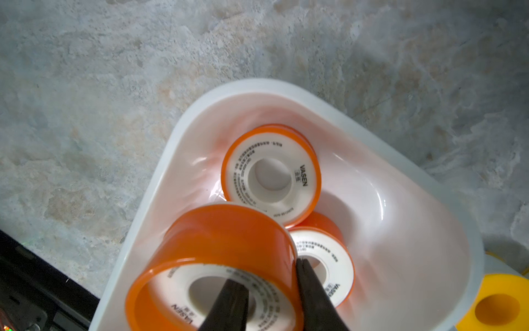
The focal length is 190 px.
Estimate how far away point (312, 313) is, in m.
0.064
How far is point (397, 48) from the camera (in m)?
0.126
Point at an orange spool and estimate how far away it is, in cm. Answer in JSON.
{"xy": [226, 237], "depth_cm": 6.9}
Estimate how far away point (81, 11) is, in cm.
13.8
